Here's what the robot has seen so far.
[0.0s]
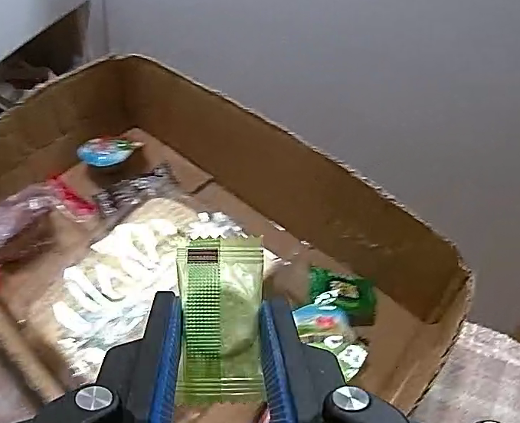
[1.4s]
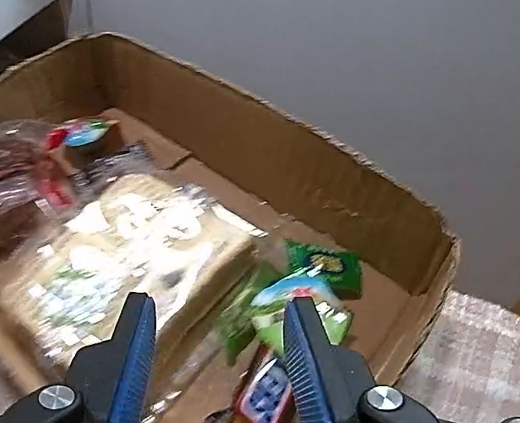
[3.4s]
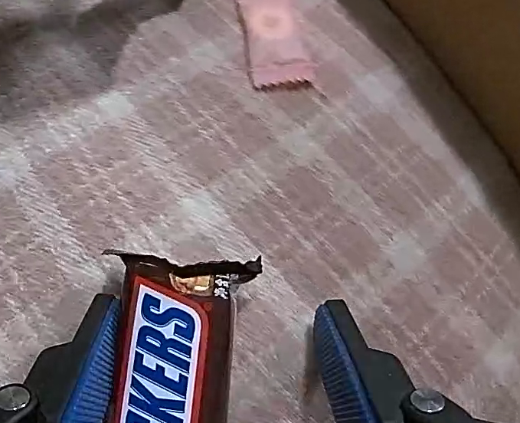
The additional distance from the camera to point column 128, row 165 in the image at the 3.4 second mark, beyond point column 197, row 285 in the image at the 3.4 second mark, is 3.6 centimeters.
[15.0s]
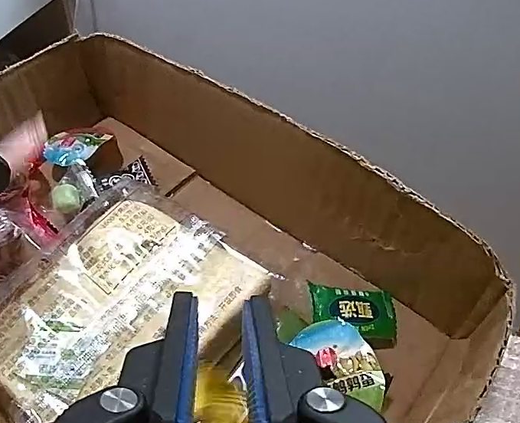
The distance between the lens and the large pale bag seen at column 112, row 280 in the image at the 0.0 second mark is 21.7 centimeters.
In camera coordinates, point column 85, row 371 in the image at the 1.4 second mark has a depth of 8.5 centimeters.
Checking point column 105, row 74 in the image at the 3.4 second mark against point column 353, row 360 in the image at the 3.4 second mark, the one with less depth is point column 353, row 360 in the image at the 3.4 second mark.
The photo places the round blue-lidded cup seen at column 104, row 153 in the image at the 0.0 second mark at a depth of 27.8 centimeters.
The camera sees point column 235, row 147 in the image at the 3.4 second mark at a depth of 14.9 centimeters.
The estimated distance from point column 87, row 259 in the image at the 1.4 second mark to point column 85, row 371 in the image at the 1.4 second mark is 13.3 centimeters.
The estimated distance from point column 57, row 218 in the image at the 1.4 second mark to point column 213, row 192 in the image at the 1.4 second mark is 9.4 centimeters.
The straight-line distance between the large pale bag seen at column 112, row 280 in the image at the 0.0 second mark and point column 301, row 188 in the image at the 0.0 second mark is 11.3 centimeters.
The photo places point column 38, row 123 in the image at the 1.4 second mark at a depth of 25.6 centimeters.
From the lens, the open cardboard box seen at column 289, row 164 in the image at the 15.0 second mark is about 21.3 centimeters away.
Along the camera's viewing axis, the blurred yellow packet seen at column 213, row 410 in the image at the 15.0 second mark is 14.1 centimeters out.
